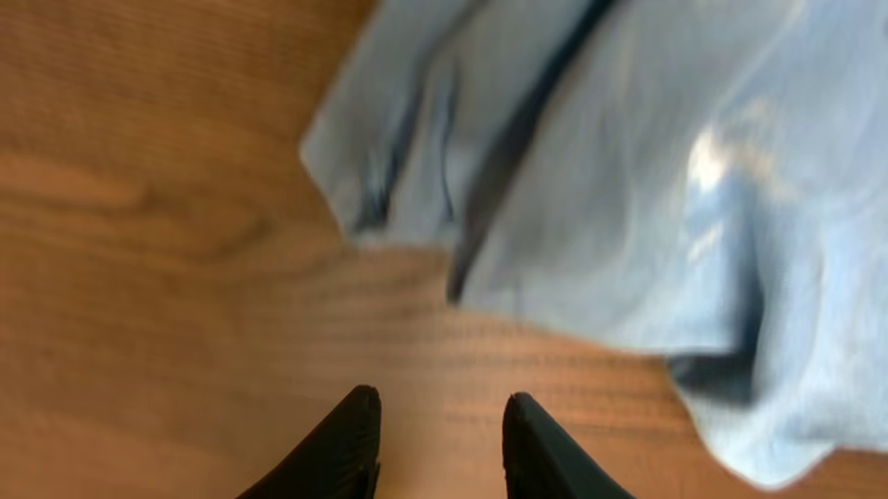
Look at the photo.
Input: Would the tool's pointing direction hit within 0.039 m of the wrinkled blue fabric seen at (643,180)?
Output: Nope
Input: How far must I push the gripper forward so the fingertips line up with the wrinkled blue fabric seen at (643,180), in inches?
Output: 0.9 in
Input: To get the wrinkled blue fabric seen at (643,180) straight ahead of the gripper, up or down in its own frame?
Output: Up
